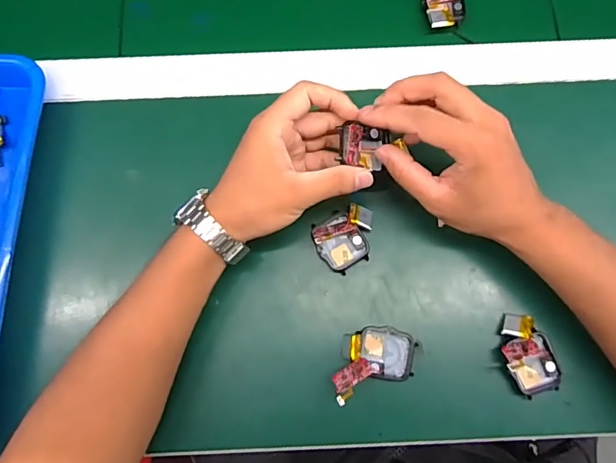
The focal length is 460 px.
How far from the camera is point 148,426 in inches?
13.56

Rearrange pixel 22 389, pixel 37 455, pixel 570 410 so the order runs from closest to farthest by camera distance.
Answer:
pixel 37 455, pixel 570 410, pixel 22 389

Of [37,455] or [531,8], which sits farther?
[531,8]

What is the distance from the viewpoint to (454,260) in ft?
1.252

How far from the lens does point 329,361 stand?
1.232 ft

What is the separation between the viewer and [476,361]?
369 millimetres

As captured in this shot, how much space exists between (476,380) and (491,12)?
0.332m

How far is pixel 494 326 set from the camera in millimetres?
370

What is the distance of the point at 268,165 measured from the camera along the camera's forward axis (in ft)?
1.051

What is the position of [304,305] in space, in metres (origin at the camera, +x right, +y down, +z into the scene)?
(-0.001, 0.061, 0.385)

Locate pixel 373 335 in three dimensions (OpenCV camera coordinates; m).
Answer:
(0.054, 0.083, 0.371)

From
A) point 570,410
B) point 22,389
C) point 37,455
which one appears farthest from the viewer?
point 22,389

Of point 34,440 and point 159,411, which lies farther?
point 159,411

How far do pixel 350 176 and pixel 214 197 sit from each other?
0.316ft

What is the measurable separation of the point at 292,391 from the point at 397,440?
0.295ft

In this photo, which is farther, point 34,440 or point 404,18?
point 404,18

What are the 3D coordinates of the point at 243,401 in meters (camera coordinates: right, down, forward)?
(-0.049, 0.133, 0.372)

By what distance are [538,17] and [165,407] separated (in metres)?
0.470

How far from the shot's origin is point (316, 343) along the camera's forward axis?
0.379 metres

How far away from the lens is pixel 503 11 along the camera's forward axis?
0.421m

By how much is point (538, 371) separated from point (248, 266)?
0.808ft

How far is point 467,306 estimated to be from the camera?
374 mm

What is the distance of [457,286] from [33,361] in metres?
0.354
